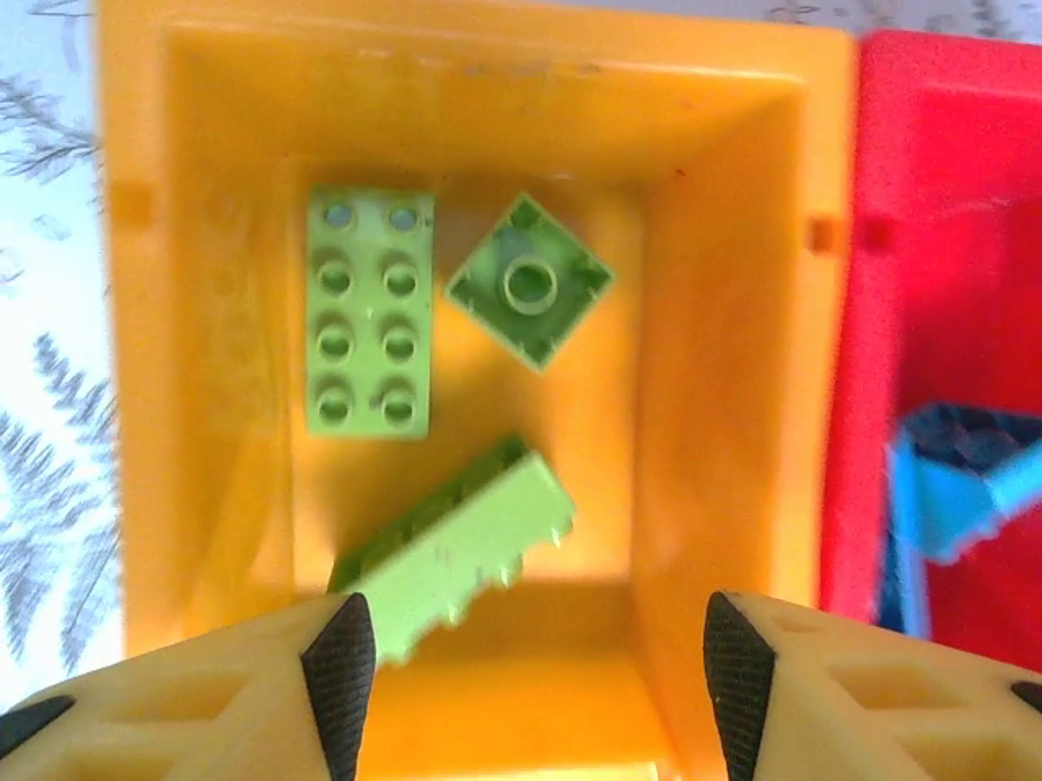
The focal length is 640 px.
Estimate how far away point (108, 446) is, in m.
0.17
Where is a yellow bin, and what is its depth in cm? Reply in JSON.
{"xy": [686, 142], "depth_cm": 13.5}
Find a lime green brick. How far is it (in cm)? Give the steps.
Pixel: (370, 236)
Endpoints: (365, 437), (371, 189)
Size in pixels = sqrt((371 - 365)^2 + (437 - 189)^2) = 248 px
Physical size: about 6.3 cm
Depth = focal length * physical size / size in pixels = 640 * 6.3 / 248 = 16.3 cm
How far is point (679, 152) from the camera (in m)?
0.14
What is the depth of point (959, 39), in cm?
11.0
